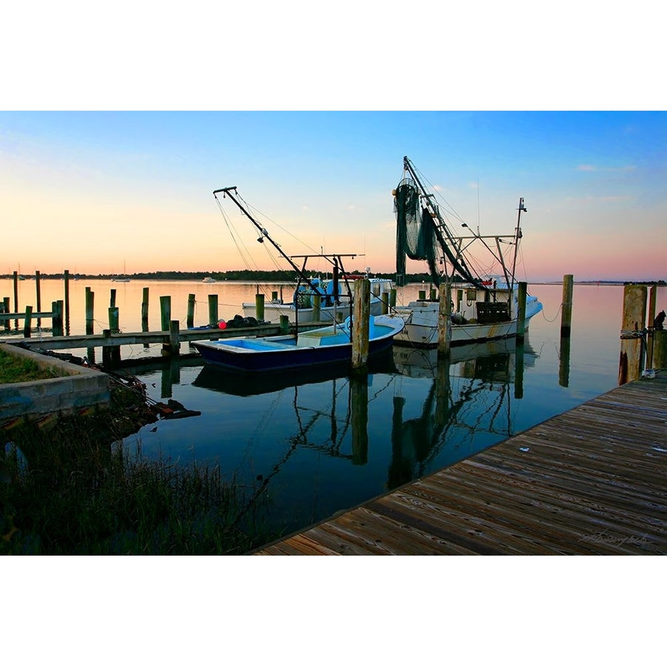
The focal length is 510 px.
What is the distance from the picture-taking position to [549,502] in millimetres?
4449

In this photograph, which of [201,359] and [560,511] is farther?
[201,359]

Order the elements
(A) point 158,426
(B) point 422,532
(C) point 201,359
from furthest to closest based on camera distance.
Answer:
(C) point 201,359 > (A) point 158,426 > (B) point 422,532

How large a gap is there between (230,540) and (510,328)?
2033 cm

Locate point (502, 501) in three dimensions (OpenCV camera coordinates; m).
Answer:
(1.49, 1.48, 4.47)

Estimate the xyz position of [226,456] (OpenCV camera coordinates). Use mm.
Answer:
(-1723, 1973, 8141)

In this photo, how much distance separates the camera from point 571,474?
5074 millimetres

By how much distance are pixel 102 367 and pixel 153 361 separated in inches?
94.1

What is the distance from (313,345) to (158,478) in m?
9.47

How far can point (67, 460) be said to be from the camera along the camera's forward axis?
676 centimetres

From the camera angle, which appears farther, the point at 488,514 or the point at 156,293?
the point at 156,293

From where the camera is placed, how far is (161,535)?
195 inches

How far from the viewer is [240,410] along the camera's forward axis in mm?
11078

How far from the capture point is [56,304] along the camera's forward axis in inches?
781

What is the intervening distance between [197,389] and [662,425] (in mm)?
10260

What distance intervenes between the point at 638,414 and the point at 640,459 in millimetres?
2100

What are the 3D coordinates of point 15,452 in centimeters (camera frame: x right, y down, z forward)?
(-421, 158, 671)

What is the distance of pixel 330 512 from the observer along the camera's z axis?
6.02 meters

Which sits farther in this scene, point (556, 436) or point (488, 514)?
point (556, 436)

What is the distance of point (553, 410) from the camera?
38.6ft

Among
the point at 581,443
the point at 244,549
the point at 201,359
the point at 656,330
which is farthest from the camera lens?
the point at 201,359

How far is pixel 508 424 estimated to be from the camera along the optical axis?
34.5 ft

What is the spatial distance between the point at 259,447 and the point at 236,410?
251cm
